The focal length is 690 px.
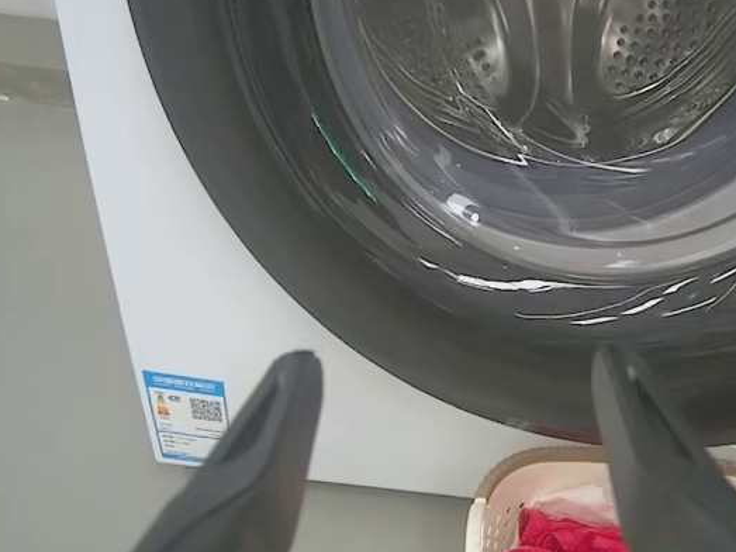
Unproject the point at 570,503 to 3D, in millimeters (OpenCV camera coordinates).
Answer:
(159, 179, 516)

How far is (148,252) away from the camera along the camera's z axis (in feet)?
1.575

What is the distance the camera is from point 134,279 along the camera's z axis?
49.3 centimetres

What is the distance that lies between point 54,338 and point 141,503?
9.61 inches

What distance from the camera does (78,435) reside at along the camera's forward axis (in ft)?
2.179

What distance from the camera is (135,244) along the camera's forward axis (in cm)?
47.6

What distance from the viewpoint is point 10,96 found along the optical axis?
116.8cm

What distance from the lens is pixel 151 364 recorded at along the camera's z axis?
0.537 metres

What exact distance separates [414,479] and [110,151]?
14.31 inches

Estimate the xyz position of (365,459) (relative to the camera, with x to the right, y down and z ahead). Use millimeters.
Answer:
(-1, 161, 597)

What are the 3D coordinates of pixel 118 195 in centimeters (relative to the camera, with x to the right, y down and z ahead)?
(-15.4, -5.0, 45.5)

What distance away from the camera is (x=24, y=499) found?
23.86 inches

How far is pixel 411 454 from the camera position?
1.909ft

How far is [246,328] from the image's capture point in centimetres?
51.4
